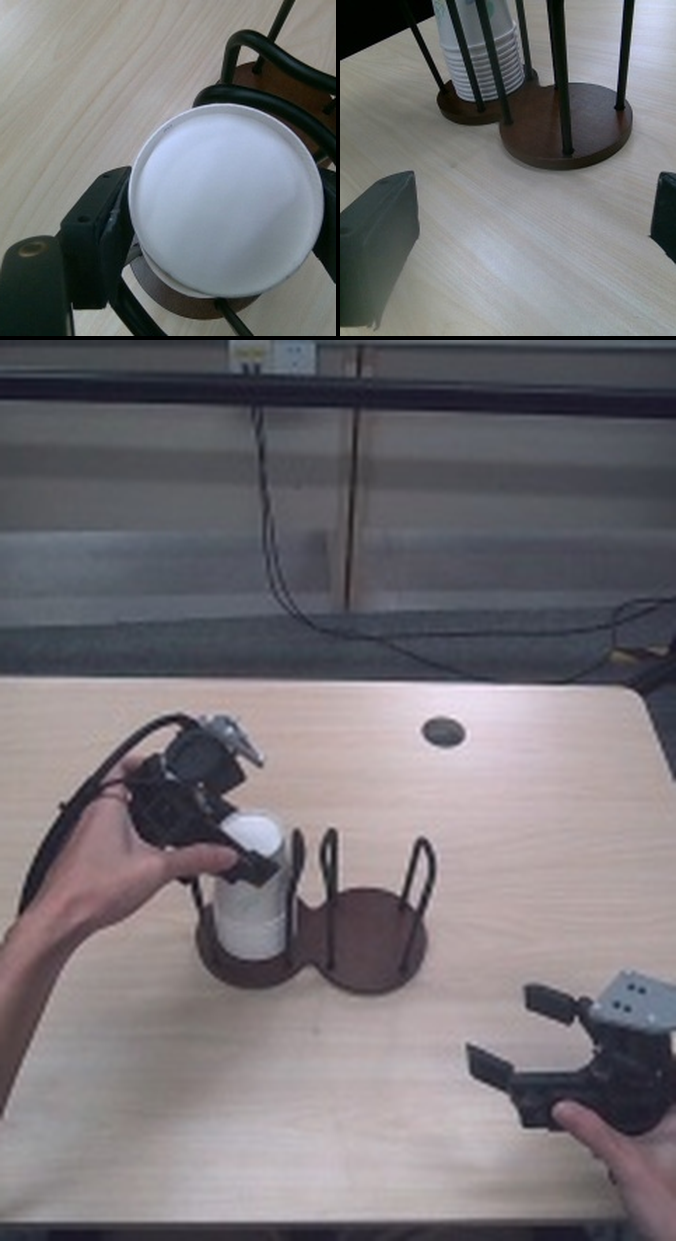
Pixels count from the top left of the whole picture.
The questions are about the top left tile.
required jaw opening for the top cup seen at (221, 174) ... 5.1 cm.
